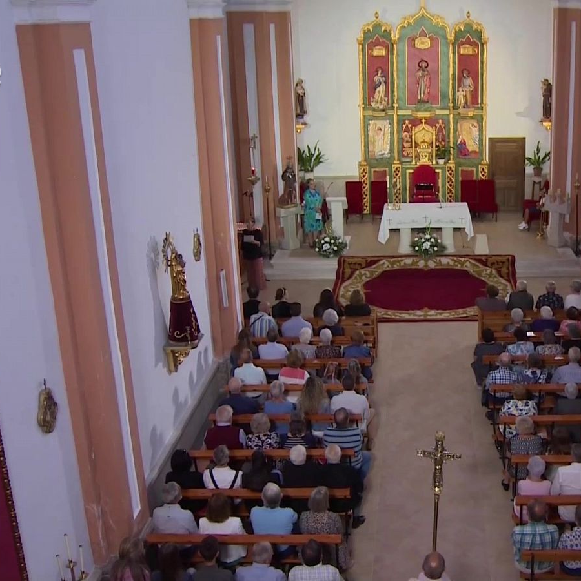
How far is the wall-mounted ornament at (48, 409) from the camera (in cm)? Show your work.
Endpoints: (45, 379), (41, 432)
Real size: about 38.5 cm
Size in pixels = sqrt((45 - 41)^2 + (432 - 379)^2) = 53 px
Focal length: about 930 px
Depth = focal length * real size / size in pixels = 930 * 38.5 / 53 = 675.6 cm
